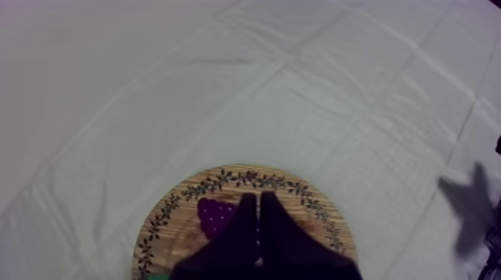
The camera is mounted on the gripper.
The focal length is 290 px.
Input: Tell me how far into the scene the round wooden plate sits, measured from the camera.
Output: 40.0 cm
